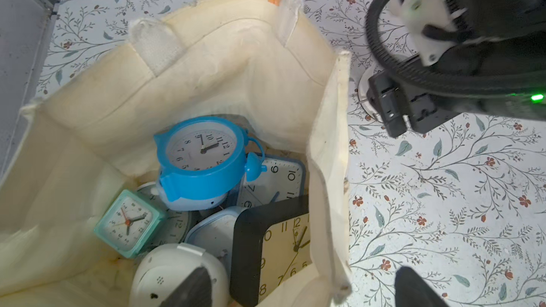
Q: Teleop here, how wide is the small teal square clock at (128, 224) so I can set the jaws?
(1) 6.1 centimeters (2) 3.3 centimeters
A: 1
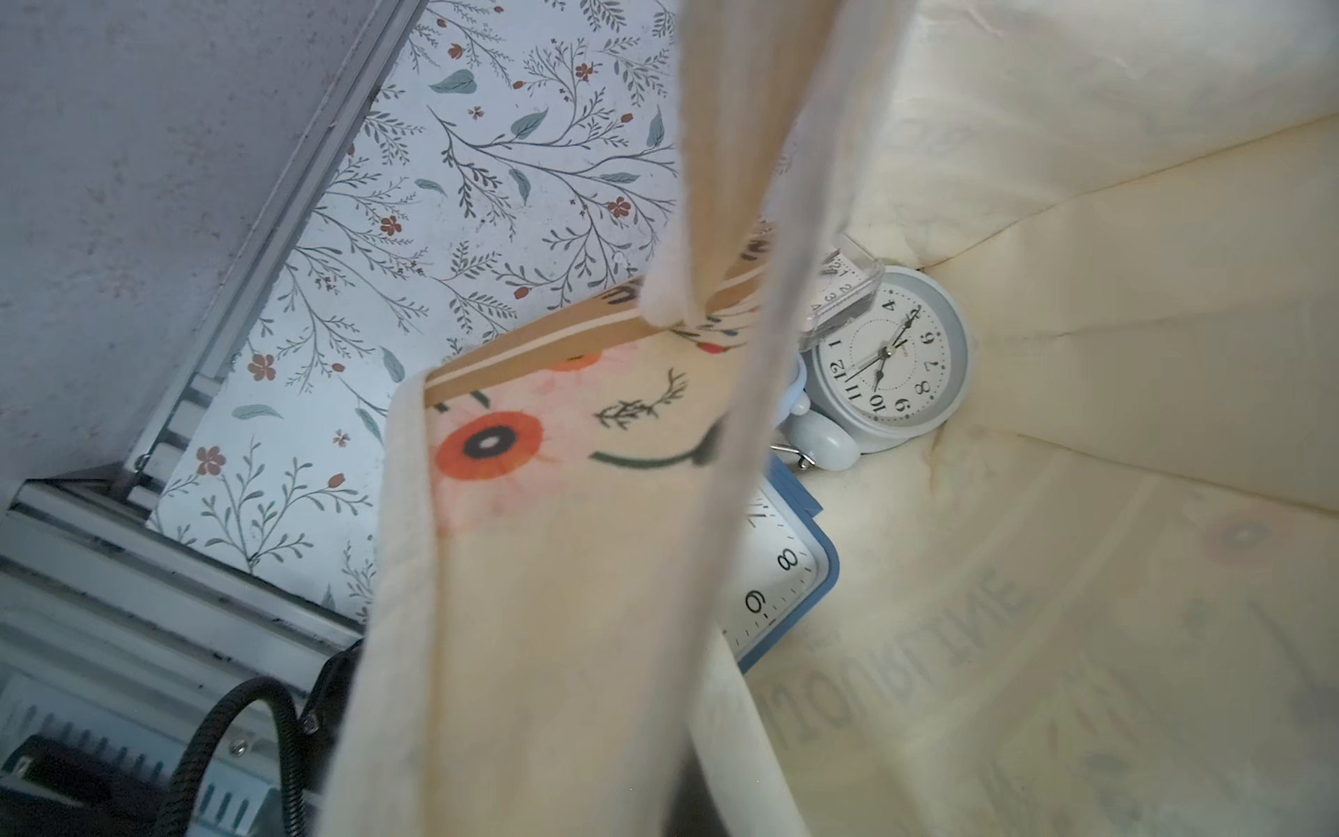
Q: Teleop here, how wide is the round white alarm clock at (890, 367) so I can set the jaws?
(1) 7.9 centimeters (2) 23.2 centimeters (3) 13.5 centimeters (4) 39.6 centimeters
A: 1
